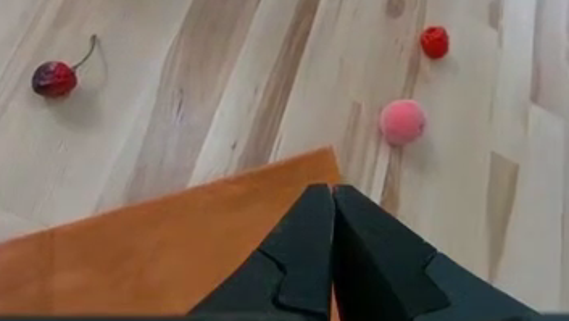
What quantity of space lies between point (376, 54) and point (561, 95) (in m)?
0.21

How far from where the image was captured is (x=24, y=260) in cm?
26.6

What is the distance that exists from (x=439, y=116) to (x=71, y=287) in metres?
0.29

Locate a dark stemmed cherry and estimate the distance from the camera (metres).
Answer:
[57,78], 0.287 metres

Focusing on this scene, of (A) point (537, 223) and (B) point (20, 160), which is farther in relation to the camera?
(A) point (537, 223)

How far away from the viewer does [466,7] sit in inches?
18.54

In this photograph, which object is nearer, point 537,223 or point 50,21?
point 50,21

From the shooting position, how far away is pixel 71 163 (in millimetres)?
296

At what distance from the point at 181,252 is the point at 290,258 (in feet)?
0.78

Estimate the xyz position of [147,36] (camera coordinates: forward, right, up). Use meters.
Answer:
(0.334, -0.089, 0.081)

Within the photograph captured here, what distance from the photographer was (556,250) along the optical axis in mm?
433

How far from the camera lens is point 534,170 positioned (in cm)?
44.7

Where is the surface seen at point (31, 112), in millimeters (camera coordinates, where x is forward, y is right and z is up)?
(293, -142, 28)

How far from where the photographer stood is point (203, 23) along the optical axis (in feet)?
1.16

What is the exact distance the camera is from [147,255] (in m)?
0.29

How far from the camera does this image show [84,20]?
0.32 metres

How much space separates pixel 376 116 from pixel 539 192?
0.17 meters

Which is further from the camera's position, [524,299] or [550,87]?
[550,87]
